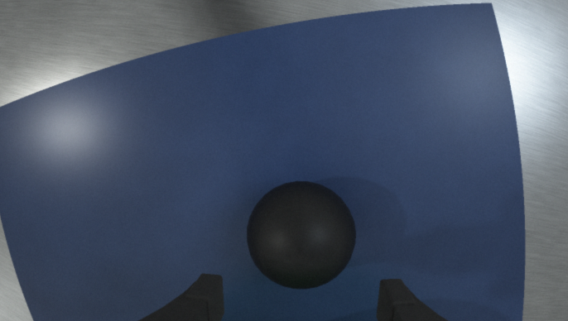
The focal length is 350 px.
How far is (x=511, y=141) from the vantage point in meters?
0.14

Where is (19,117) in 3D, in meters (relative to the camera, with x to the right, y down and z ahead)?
(-0.145, -0.022, 0.150)

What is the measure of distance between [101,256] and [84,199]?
2.9 cm

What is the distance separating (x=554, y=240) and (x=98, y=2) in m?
0.27

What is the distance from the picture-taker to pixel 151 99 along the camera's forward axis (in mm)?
144

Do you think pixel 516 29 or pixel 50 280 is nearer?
pixel 516 29

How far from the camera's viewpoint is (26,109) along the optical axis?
0.490 feet

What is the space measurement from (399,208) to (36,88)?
19.2 centimetres

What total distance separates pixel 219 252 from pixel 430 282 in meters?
0.10

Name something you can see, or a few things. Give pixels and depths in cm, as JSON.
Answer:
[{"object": "ball", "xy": [300, 235], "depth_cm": 10.5}]

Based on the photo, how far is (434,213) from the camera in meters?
0.14

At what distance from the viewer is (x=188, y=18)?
0.469ft

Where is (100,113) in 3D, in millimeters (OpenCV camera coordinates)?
(-86, -21, 147)

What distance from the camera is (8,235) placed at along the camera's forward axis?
156mm

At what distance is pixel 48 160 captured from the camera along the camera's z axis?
150mm

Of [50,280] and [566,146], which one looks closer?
[566,146]

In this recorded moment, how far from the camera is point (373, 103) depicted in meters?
0.14
